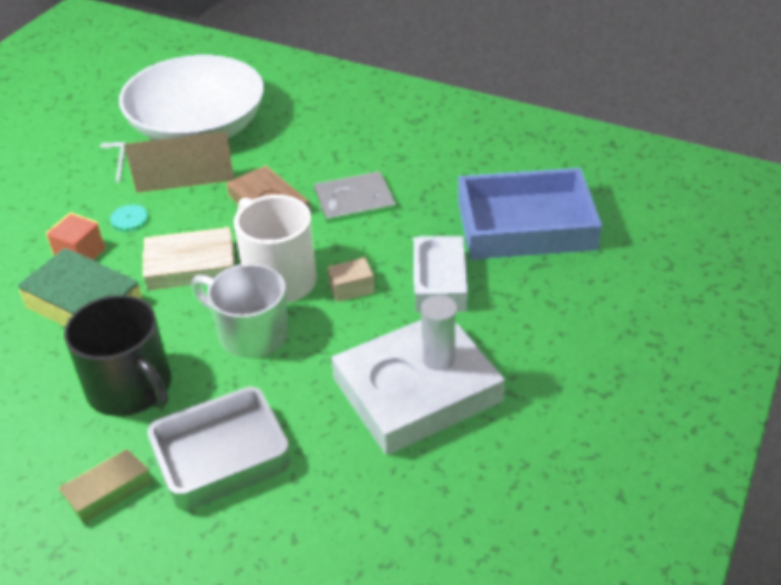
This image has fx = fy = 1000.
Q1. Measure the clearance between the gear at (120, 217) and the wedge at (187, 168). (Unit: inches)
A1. 1.3

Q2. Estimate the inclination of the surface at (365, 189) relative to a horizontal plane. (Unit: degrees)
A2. 0

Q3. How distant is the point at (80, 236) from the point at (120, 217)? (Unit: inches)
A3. 3.2

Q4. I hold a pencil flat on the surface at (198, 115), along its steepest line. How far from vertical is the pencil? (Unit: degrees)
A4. 89

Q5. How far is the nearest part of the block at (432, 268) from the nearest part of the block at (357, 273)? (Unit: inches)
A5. 1.7

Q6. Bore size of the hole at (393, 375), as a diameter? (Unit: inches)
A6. 1.8

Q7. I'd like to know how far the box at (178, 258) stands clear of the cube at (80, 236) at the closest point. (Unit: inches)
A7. 2.0

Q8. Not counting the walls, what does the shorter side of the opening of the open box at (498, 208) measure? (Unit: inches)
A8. 3.7

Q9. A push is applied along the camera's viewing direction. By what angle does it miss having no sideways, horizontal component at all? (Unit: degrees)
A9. 46

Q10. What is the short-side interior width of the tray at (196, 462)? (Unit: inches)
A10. 3.1

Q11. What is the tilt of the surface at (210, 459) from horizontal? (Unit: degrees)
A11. 0

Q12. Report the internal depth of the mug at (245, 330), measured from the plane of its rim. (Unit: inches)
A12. 2.2

